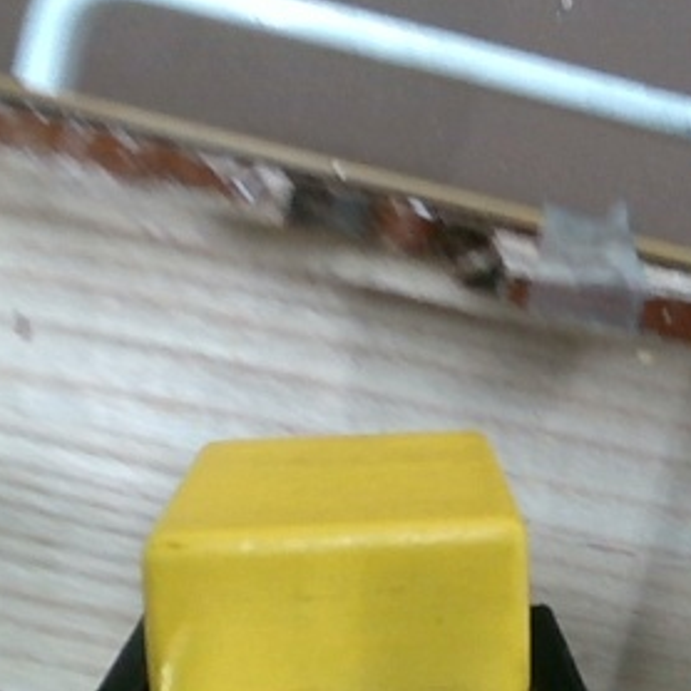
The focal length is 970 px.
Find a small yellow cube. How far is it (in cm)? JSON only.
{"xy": [336, 682], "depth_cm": 12.4}
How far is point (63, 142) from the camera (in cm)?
16.0
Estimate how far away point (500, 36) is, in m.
0.340
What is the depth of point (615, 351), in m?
0.239
